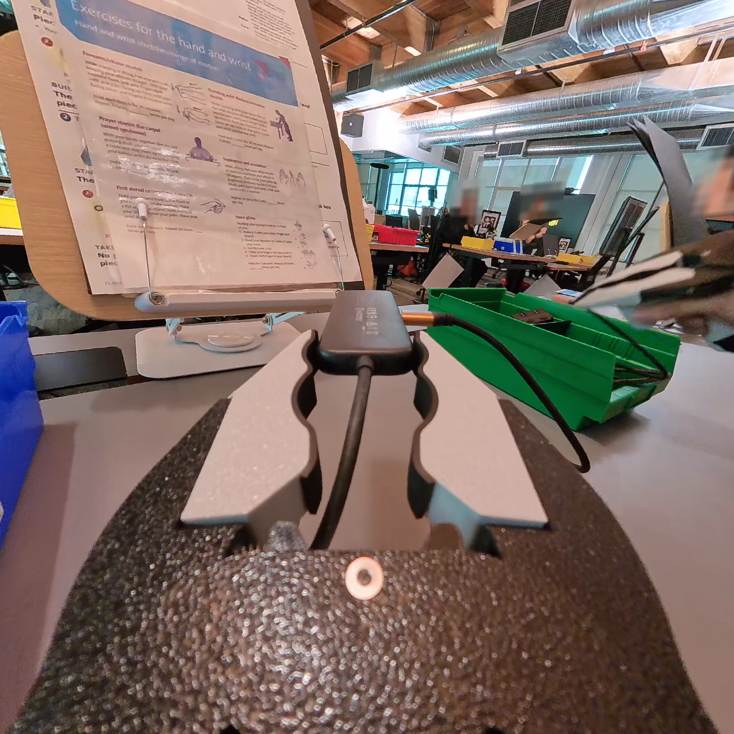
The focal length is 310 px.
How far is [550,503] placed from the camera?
0.216ft

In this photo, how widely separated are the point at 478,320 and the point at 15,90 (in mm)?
496

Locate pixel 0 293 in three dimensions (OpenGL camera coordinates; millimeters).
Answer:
(-1212, 244, -1020)

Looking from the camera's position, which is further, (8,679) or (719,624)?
(719,624)

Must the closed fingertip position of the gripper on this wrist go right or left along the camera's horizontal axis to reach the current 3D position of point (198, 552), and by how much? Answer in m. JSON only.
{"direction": "left", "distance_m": 0.031}

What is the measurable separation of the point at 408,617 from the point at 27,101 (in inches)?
16.39

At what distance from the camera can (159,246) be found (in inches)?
11.15

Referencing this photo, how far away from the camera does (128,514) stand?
0.063m

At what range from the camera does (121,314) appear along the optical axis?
270 mm

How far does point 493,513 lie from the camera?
0.063m

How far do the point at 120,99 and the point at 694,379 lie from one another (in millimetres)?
937

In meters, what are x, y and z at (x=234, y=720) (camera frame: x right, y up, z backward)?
(-0.016, -0.043, -0.037)

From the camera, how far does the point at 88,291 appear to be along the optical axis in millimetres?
254

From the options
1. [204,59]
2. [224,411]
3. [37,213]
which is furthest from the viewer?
[204,59]

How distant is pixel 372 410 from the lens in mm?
347

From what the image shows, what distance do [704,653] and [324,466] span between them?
252 millimetres

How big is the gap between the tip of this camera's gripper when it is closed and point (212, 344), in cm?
34.9

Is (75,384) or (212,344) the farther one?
(212,344)

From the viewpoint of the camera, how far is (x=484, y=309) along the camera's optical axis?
0.422 metres

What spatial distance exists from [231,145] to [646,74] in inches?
246.48

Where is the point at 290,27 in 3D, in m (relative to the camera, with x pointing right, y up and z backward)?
(-0.097, 0.432, -0.393)

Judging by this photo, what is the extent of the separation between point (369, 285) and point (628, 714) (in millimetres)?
425

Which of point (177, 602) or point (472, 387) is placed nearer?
point (177, 602)

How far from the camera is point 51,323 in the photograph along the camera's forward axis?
6.730 feet

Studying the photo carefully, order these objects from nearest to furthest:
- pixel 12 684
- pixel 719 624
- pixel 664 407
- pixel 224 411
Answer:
pixel 224 411 → pixel 12 684 → pixel 719 624 → pixel 664 407

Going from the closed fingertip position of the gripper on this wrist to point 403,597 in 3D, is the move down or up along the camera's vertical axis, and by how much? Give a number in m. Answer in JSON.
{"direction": "down", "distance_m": 0.050}

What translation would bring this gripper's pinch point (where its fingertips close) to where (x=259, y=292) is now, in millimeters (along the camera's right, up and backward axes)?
(-117, 67, -184)
